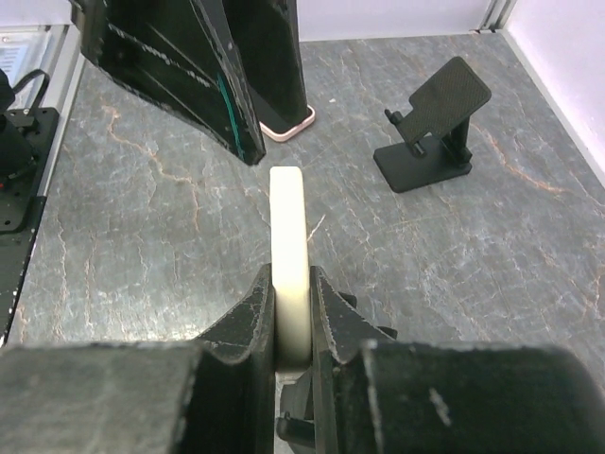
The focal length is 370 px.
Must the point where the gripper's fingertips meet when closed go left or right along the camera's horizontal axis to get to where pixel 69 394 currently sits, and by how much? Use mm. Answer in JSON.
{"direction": "left", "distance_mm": 18}

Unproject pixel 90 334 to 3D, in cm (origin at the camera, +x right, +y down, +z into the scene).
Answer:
(-20.9, 10.6, 36.3)

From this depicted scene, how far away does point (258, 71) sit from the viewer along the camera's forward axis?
0.205 m

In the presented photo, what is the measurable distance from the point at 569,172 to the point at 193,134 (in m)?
0.507

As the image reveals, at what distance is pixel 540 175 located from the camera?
0.482m

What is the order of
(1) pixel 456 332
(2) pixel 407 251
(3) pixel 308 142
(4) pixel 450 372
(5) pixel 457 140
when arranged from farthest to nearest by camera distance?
(3) pixel 308 142 > (5) pixel 457 140 > (2) pixel 407 251 > (1) pixel 456 332 > (4) pixel 450 372

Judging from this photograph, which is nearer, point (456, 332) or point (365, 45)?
point (456, 332)

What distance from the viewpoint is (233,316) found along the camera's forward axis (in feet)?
0.315

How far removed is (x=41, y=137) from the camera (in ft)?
1.577

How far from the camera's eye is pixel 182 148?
0.489m

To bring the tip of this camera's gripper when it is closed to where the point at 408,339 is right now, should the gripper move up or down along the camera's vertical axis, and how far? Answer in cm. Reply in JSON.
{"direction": "down", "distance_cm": 9.1}

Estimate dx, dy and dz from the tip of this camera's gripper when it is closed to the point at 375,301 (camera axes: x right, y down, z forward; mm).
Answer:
(81, 57, 240)

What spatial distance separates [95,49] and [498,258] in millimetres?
423

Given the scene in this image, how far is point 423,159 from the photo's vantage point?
1.579ft

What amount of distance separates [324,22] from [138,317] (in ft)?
1.896

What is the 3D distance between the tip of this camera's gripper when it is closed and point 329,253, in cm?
26.9

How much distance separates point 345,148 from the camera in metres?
0.497

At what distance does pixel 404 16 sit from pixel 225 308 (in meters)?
0.613

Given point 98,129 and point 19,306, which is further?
point 98,129

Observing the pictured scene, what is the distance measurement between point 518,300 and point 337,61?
0.436 m

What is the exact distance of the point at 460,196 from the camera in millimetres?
461

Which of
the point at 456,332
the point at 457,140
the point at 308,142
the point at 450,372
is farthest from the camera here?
the point at 308,142

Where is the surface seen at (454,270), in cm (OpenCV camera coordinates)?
(17.0, 4.8, 40.9)

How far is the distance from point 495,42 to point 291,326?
0.714 metres

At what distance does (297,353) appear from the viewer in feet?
0.366

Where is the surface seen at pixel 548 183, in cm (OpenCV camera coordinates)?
(32.3, -5.8, 47.6)
